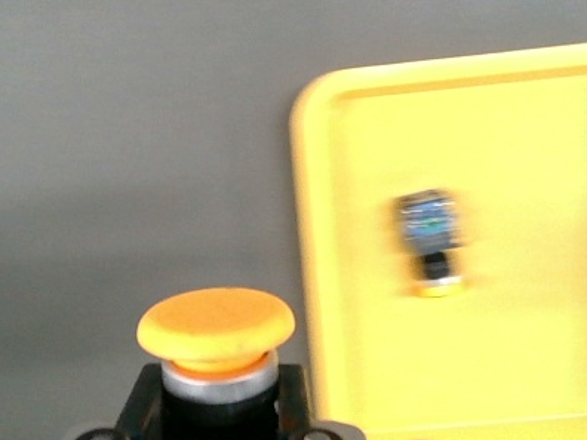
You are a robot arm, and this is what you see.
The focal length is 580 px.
Query: Could you figure out which of the spot at pixel [82, 381] and the spot at pixel [411, 45] is farther away?
Result: the spot at pixel [82, 381]
Query: Can you measure the spot at pixel [183, 273] to the spot at pixel [332, 390]? In mm, please.
Result: ~152 millimetres
Query: How far from the camera would you say the spot at pixel [332, 390] is? In mm, please.
Result: ~466 millimetres
